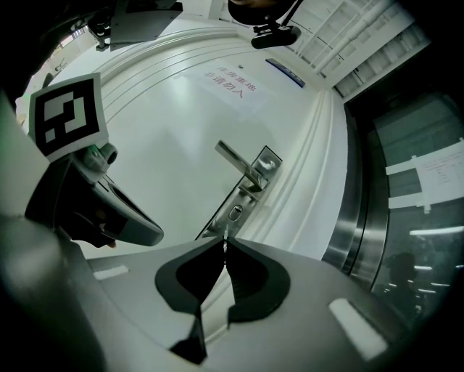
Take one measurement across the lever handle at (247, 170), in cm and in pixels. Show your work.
True size ≈ 12.7 cm
Edge pixels: (217, 143), (265, 186)
Size in pixels = sqrt((265 - 217)^2 + (186 - 143)^2) = 64 px
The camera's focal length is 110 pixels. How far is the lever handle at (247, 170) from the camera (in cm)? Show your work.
Distance from the camera = focal length * true size / size in pixels = 110 * 12.7 / 64 = 21.8 cm
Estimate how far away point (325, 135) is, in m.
0.342
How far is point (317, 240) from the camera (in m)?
0.248
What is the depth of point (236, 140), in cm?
29.0
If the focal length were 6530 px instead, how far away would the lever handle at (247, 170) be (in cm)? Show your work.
Distance from the camera = focal length * true size / size in pixels = 6530 * 12.7 / 64 = 1295.8 cm
